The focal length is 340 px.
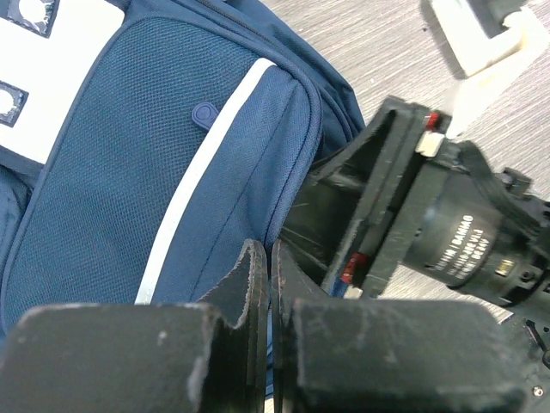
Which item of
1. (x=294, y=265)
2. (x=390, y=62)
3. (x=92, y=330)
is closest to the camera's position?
(x=92, y=330)

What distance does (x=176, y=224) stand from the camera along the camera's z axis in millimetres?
183

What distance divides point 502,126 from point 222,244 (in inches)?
14.06

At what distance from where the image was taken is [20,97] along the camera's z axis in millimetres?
209

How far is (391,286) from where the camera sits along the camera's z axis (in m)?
0.34

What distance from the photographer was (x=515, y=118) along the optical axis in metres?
0.37

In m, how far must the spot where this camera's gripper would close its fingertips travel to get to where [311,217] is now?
0.03

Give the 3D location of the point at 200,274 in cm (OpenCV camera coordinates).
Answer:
(-4.0, 3.5, 18.1)

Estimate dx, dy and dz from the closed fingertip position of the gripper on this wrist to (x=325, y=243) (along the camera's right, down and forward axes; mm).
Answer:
(27, -2, 11)

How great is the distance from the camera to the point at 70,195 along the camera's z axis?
20.7 cm

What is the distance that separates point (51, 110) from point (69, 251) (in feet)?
0.29

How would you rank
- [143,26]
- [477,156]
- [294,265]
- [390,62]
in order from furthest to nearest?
1. [390,62]
2. [143,26]
3. [477,156]
4. [294,265]

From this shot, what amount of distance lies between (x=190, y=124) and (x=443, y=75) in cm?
30.2

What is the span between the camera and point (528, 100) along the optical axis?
1.236ft

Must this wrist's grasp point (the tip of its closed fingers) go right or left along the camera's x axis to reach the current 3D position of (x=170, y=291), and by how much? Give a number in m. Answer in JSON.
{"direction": "left", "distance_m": 0.055}

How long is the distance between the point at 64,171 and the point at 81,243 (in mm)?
46

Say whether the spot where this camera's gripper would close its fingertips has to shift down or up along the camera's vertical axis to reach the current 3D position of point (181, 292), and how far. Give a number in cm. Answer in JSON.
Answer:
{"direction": "down", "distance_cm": 2.7}

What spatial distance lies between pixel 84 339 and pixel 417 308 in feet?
0.11

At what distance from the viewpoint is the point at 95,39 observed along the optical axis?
0.21 m

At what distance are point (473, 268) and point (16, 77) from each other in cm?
27.9

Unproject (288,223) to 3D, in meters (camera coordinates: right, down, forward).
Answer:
(0.006, 0.007, 0.164)

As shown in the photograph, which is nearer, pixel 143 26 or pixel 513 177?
pixel 513 177

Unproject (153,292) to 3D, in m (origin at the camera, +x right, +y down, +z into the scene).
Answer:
(-0.068, 0.046, 0.186)

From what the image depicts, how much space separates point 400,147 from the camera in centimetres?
12.4

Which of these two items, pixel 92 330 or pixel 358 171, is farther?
pixel 358 171

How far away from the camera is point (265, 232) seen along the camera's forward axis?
0.15 metres
